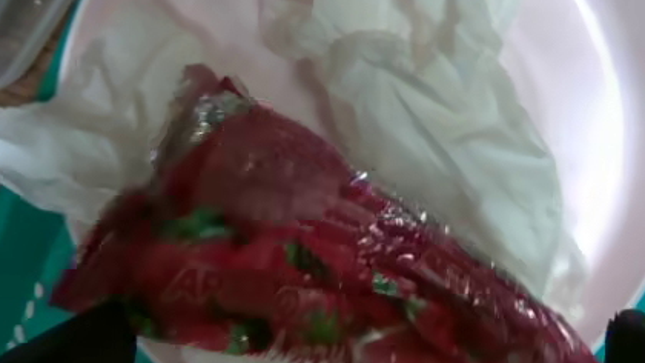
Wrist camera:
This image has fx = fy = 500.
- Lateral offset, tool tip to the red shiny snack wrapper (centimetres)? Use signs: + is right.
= -2
